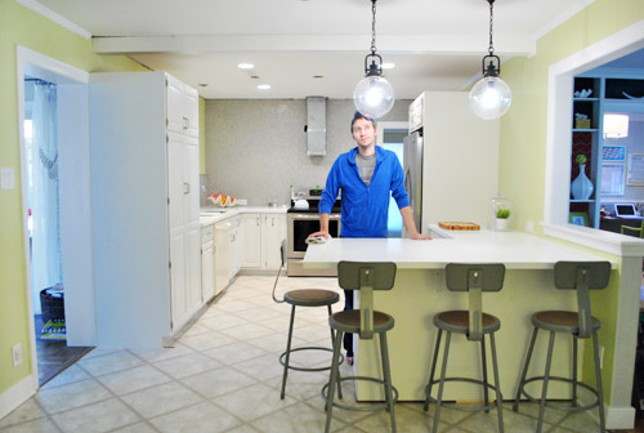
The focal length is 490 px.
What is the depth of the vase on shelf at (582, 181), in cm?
383.4
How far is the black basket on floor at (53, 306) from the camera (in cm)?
397.3
